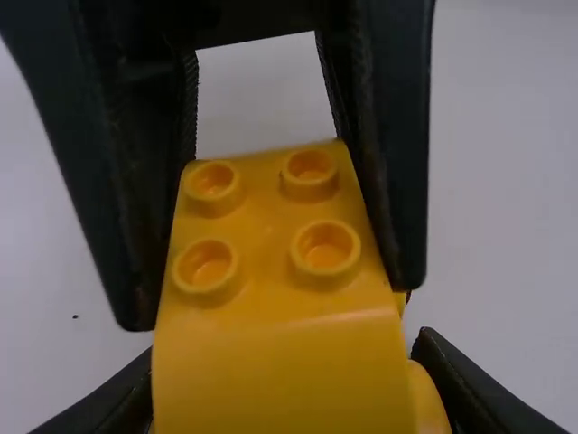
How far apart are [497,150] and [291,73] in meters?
0.117

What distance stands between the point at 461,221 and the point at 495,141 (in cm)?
5.4

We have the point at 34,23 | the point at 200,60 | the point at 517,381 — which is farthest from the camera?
the point at 200,60

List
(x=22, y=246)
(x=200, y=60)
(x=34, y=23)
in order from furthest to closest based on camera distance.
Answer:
(x=200, y=60) → (x=22, y=246) → (x=34, y=23)

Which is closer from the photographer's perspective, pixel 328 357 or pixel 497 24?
pixel 328 357

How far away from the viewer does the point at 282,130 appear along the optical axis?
17.0cm

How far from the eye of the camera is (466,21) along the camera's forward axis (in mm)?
238

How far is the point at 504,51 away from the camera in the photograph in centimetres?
21.1

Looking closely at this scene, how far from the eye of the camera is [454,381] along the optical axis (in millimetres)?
65

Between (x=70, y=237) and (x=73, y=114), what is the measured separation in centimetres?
10.7

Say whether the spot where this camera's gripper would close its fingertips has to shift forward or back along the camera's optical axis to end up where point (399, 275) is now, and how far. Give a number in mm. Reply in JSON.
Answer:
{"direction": "back", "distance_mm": 38}

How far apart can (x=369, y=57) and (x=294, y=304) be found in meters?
0.035

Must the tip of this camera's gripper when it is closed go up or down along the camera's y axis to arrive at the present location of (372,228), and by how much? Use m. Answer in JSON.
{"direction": "up", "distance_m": 0.033}

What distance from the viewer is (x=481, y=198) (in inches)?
5.50

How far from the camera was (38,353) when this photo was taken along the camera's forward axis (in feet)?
0.352

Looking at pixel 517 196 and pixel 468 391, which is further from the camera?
pixel 517 196

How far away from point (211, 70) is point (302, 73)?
0.055m

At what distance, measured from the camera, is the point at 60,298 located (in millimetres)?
119

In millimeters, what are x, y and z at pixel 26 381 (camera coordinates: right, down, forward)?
(-79, 47, 102)

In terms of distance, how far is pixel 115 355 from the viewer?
0.348ft

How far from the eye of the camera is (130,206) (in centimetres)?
5.1

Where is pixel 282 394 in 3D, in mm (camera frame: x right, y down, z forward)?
(-2, 21, 43)

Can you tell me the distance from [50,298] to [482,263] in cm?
14.9

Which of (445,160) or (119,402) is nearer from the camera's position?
(119,402)

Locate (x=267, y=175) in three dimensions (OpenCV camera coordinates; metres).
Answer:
(-0.005, -0.008, 0.062)

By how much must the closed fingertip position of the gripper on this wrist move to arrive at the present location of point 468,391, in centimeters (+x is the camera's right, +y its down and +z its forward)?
(2.9, -0.5, -3.4)

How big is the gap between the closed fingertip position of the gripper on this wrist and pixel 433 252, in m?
0.062
